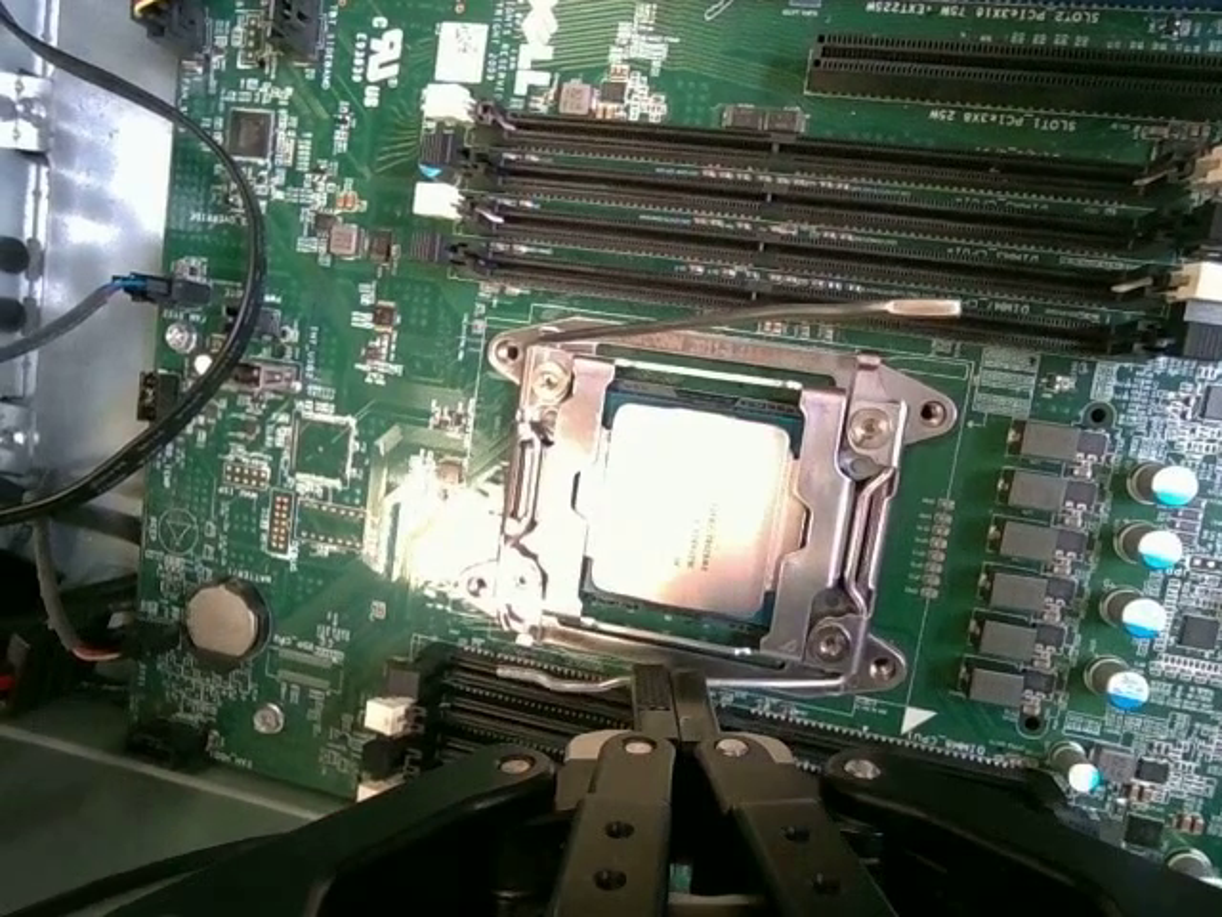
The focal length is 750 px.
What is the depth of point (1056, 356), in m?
0.153
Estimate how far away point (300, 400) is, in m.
0.188
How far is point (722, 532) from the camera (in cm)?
16.1
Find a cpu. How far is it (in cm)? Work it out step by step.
Pixel: (686, 499)
Endpoints: (673, 603), (705, 413)
Size in pixels = √((705 − 673)² + (603 − 413)²) = 193 px
Physical size ≈ 4.2 cm
Depth = focal length × physical size / size in pixels = 750 × 4.2 / 193 = 16.3 cm
